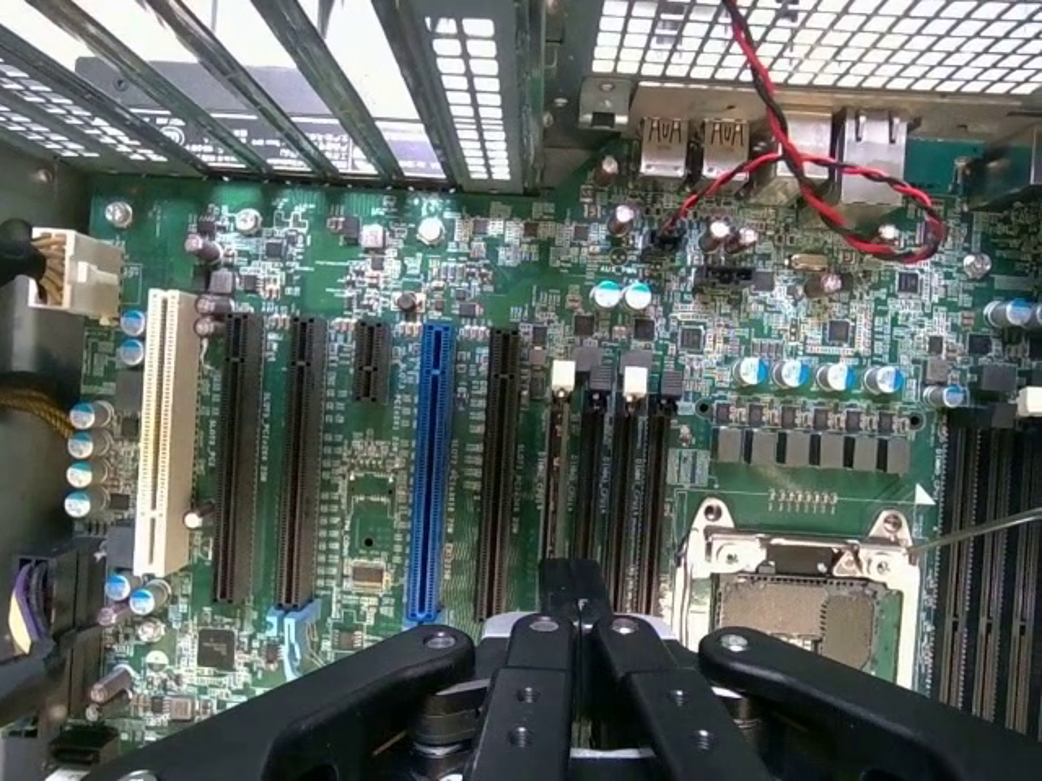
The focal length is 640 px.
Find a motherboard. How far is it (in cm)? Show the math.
Position in the image: (440, 391)
Edge pixels: (107, 463), (957, 409)
Size in pixels = √((957 - 107)² + (463 - 409)²) = 852 px
Physical size ≈ 26.7 cm
Distance from the camera = focal length × physical size / size in pixels = 640 × 26.7 / 852 = 20.1 cm
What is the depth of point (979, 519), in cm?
19.7
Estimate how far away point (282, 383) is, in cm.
20.3
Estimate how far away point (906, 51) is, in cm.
14.4
